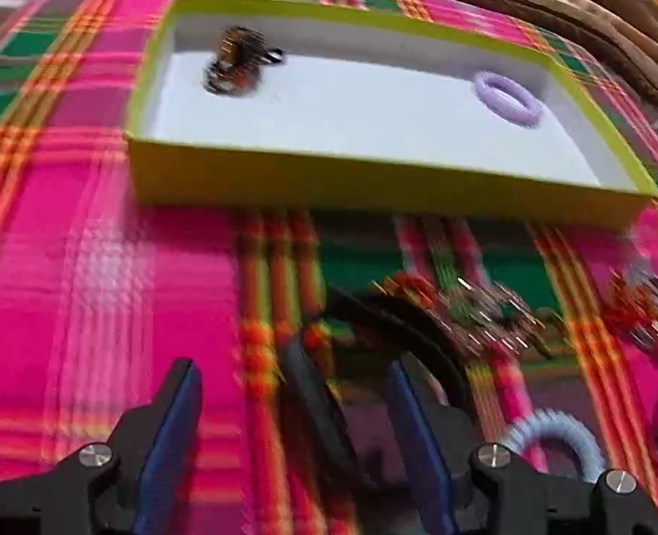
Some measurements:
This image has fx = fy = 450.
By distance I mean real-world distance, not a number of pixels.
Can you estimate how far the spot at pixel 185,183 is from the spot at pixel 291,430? approximately 0.098 m
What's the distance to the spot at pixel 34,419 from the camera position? approximately 0.114 m
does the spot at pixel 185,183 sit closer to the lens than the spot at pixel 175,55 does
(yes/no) yes
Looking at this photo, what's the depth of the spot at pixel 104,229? approximately 0.159 m
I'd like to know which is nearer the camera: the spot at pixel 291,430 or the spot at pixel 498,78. the spot at pixel 291,430
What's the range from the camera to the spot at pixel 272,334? approximately 0.152 m
